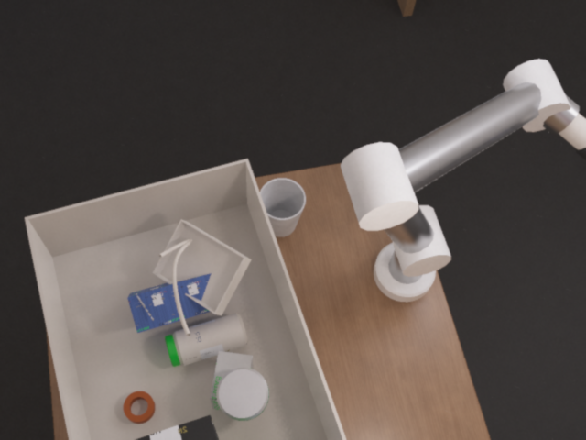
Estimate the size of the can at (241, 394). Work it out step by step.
Physical span ~ 8.3 cm
Edge pixels: (224, 412), (261, 375)
Span in the image = sqrt((261 - 224)**2 + (412 - 375)**2) = 52 px
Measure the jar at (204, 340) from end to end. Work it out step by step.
Physical span ~ 14.0 cm
Edge pixels: (168, 351), (245, 328)
Span in the image = sqrt((245 - 168)**2 + (351 - 328)**2) = 80 px
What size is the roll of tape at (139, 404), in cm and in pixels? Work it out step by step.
Physical span ~ 5.4 cm
Edge pixels: (139, 390), (139, 423)
Span in the image = 423 - 390 = 33 px
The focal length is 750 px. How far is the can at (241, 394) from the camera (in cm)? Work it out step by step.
Distance from the camera = focal length * physical span / span in the image = 750 * 8.3 / 52 = 119.7 cm
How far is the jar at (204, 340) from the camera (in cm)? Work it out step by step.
Distance from the camera = focal length * physical span / span in the image = 750 * 14.0 / 80 = 131.2 cm
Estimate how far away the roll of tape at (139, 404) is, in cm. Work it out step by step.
Distance from the camera = focal length * physical span / span in the image = 750 * 5.4 / 33 = 122.7 cm
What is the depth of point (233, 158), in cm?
239.2
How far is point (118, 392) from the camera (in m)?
1.328
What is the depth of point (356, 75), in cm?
255.3
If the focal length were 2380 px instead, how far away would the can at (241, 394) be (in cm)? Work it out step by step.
Distance from the camera = focal length * physical span / span in the image = 2380 * 8.3 / 52 = 379.9 cm
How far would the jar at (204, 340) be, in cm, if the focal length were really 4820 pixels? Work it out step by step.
Distance from the camera = focal length * physical span / span in the image = 4820 * 14.0 / 80 = 843.5 cm
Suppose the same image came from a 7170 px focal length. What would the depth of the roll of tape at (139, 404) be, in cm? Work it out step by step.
Distance from the camera = focal length * physical span / span in the image = 7170 * 5.4 / 33 = 1173.3 cm
